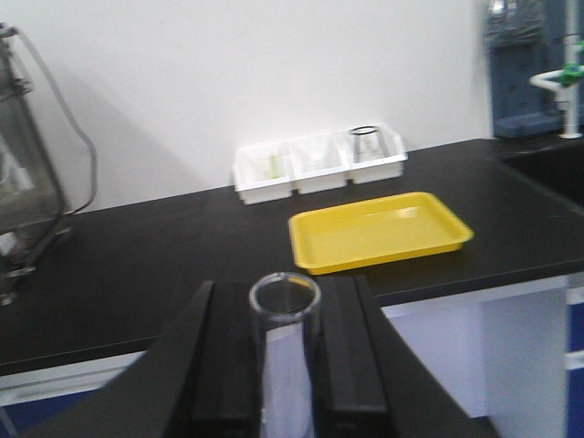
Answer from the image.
the surface at 312,28 distance to camera (feet) = 4.3
the surface at 45,219 observed depth (feet) = 4.1
distance camera to the surface at 404,107 (feet) = 4.6
sensor-to-surface at 199,182 distance (feet) = 4.8
the surface at 491,57 depth (from camera) (feet) = 4.4
measured distance the surface at 272,56 to the surface at 45,219 (feet) = 2.6
